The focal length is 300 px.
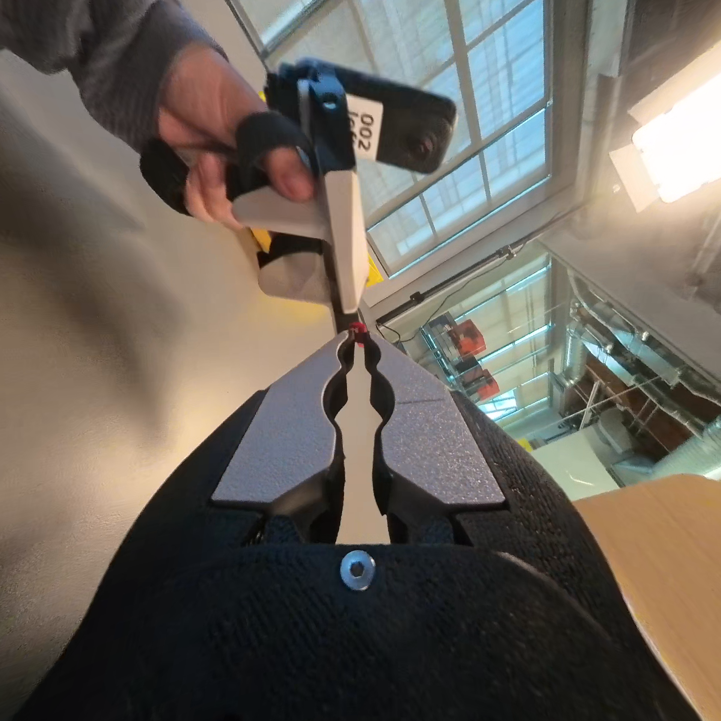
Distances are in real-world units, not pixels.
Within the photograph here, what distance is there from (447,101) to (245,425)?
0.759 feet

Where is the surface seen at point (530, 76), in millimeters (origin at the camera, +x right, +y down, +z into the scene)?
(1474, -2466, 2629)

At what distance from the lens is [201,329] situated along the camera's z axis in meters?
0.207

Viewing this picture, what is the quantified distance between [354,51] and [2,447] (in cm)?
314.4

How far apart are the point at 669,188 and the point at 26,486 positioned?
1.249 metres

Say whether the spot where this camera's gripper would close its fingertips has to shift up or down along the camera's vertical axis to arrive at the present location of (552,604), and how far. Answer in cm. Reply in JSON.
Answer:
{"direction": "down", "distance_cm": 5.1}

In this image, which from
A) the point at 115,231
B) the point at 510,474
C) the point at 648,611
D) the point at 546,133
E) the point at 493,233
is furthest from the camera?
the point at 493,233

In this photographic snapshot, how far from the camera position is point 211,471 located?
0.071m

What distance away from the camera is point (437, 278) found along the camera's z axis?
368.8 centimetres

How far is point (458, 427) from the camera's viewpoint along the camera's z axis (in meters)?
0.082

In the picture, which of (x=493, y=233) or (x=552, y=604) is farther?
(x=493, y=233)

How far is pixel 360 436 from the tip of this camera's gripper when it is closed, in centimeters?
23.5

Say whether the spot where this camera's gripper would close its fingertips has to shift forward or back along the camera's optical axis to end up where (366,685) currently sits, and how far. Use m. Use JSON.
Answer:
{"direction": "back", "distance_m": 0.114}

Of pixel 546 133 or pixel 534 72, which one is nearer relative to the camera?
pixel 534 72

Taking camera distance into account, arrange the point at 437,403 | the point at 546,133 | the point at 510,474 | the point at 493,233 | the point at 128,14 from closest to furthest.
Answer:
the point at 510,474
the point at 437,403
the point at 128,14
the point at 546,133
the point at 493,233

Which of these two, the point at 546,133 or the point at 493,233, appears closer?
the point at 546,133

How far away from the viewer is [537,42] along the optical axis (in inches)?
97.22

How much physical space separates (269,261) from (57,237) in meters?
0.101

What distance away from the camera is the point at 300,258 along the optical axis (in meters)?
0.195

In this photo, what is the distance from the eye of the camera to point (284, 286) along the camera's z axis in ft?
0.627

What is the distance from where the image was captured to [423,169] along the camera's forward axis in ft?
0.743

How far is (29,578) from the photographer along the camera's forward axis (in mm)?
86

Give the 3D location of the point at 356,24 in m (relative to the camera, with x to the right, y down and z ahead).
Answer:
(-0.025, -2.364, 2.126)

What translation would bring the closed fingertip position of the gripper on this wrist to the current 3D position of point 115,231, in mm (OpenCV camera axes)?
(-148, -64, 29)

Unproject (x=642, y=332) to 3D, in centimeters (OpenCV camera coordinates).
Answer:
(285.7, -28.4, 306.6)

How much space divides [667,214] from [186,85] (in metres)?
3.901

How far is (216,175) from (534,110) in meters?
3.883
